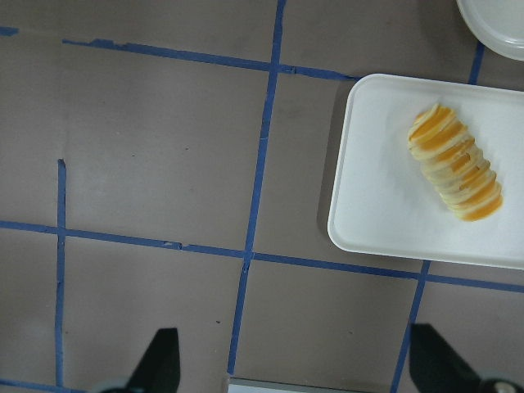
which direction does the bread have to move sideways to be centered in the pic?
left
In the image, should the bread move up or down to reach the plate at (386, 212)?
down
is the plate at (386, 212) on the left or right of the robot's hand in this shot?
right
